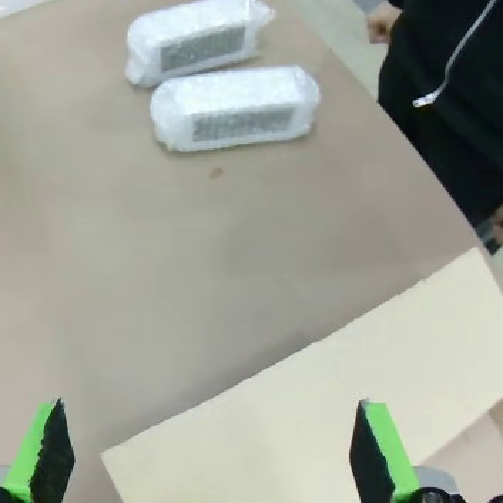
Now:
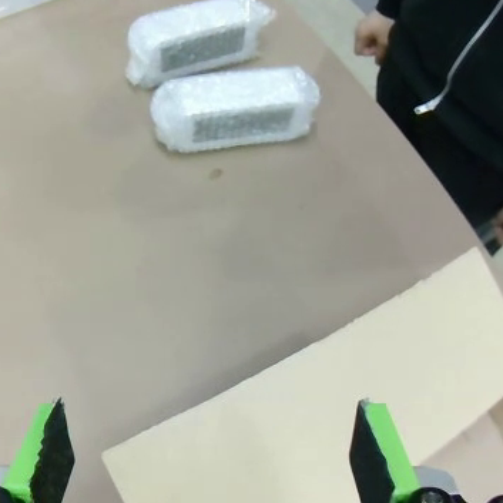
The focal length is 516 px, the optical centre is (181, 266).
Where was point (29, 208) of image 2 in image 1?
[28, 208]
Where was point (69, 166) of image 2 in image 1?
[68, 165]
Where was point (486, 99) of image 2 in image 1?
[486, 98]
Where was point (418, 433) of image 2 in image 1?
[418, 433]
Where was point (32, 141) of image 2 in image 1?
[31, 141]
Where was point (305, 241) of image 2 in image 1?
[305, 240]
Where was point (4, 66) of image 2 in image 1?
[4, 65]
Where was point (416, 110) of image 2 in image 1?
[415, 103]
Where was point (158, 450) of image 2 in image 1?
[158, 450]
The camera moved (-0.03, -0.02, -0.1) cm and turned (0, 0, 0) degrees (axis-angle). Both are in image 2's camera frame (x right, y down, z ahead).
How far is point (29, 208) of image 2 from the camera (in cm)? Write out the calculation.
In image 1: (28, 208)
Lens distortion: too large to triangulate
Depth ≈ 53.5 cm
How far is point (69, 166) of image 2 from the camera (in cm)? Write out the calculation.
In image 1: (68, 165)
Lens distortion: small
With the camera's turn undone = (68, 165) rotated by (0, 0, 0) degrees = (68, 165)
Disparity in x = 68 − 69 = -1 px, too small to triangulate
Depth ≈ 55.6 cm
